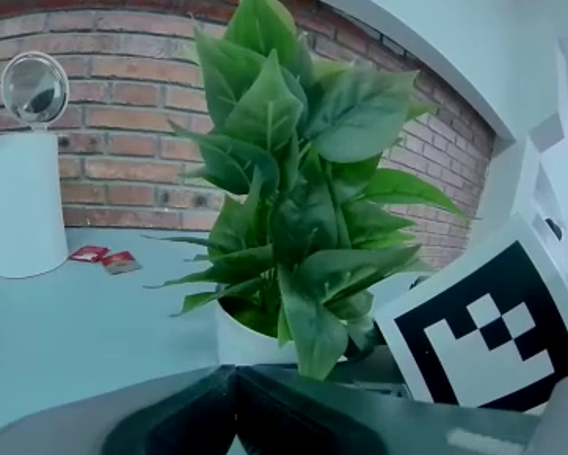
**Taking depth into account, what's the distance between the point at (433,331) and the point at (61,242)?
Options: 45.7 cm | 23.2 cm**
45.7 cm

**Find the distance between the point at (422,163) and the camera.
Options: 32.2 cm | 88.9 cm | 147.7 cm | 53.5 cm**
88.9 cm

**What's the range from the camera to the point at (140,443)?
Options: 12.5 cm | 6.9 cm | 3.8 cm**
3.8 cm

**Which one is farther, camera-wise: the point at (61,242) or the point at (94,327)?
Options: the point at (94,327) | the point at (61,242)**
the point at (61,242)

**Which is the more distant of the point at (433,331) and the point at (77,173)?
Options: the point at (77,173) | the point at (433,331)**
the point at (77,173)

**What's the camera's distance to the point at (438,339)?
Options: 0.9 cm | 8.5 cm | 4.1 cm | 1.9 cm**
8.5 cm

